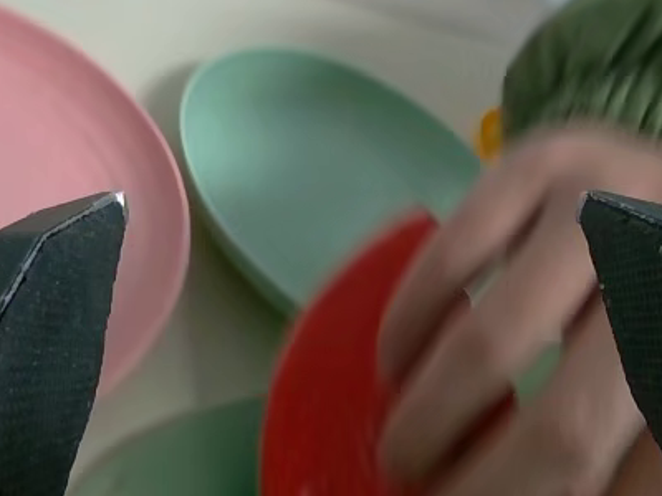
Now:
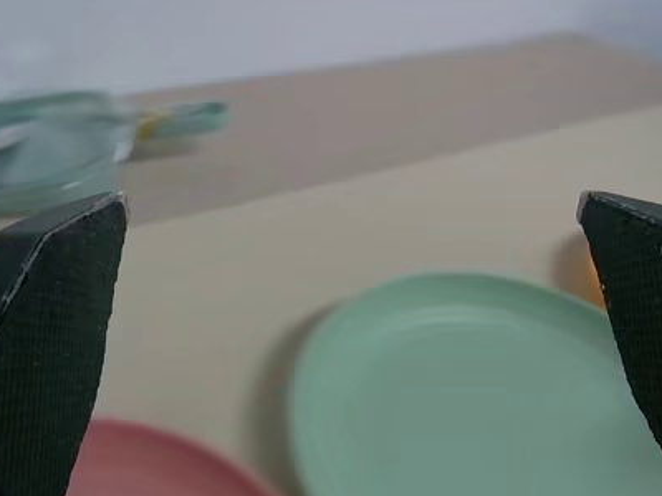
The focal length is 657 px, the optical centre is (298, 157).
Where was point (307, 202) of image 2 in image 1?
out of view
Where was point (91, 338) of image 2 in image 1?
on the gripper
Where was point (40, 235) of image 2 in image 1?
on the gripper
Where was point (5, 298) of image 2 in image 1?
on the gripper
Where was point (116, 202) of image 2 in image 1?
on the gripper
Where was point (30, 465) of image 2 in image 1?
on the gripper
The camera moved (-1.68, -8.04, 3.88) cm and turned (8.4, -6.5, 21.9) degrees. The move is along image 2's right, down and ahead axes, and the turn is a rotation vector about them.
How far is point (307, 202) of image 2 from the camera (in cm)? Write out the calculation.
In image 1: out of view, so can't triangulate
Depth by eye ≈ 45.0 cm
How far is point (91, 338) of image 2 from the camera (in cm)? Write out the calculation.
In image 1: it moves with the camera, so can't triangulate
Depth by eye ≈ 8.5 cm
